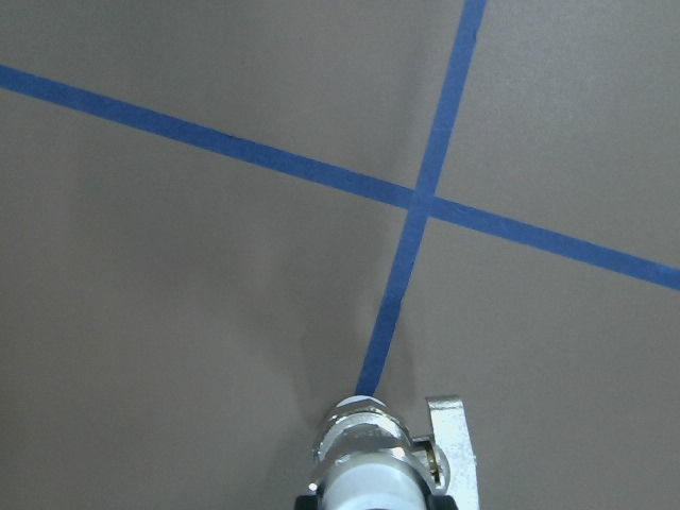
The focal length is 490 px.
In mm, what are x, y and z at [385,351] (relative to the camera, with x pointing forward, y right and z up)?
(239, 22, -46)

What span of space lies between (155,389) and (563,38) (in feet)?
0.849

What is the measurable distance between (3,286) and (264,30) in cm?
17.2

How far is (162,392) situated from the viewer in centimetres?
23.5

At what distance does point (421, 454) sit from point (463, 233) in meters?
0.105

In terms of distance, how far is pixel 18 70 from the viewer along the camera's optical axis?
0.746 ft

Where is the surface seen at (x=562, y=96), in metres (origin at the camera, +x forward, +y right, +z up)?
(0.239, 0.108, 0.078)

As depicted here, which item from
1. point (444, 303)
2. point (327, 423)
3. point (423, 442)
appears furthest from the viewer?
point (444, 303)

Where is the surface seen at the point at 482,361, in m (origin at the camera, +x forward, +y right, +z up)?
(0.242, 0.070, -0.051)

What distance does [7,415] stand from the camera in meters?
0.233

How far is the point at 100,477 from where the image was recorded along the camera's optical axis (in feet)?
0.774

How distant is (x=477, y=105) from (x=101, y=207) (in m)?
0.185

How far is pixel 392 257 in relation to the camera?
0.781ft

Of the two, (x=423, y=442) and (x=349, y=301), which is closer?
(x=423, y=442)

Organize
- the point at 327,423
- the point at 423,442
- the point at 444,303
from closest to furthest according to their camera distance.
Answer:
the point at 423,442
the point at 327,423
the point at 444,303

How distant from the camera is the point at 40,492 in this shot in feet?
0.771

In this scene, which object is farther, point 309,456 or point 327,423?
point 309,456

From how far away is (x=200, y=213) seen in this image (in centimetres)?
23.3

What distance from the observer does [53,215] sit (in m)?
0.231

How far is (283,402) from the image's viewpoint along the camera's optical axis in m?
0.238

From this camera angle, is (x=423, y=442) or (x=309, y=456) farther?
(x=309, y=456)

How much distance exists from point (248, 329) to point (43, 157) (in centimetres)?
12.5

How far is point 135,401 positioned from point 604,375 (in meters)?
0.229
